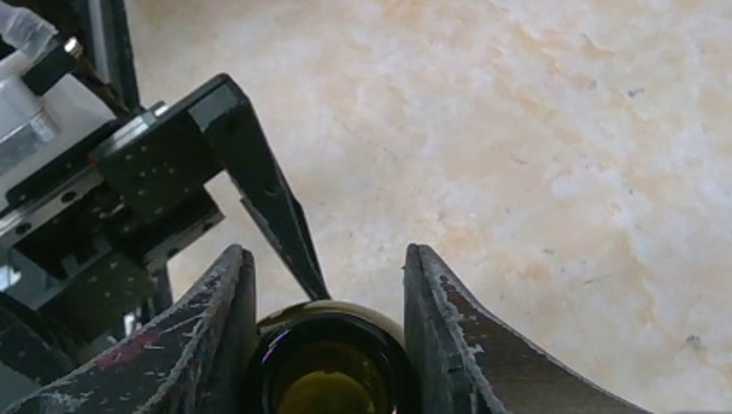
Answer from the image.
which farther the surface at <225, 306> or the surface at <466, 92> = surface at <466, 92>
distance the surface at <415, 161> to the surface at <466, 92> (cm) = 6
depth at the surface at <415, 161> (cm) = 47
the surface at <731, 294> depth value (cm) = 38
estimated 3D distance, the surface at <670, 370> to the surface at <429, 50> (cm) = 25
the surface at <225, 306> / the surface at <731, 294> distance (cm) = 34
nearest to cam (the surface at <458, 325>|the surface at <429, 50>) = surface at <458, 325>
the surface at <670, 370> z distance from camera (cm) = 37
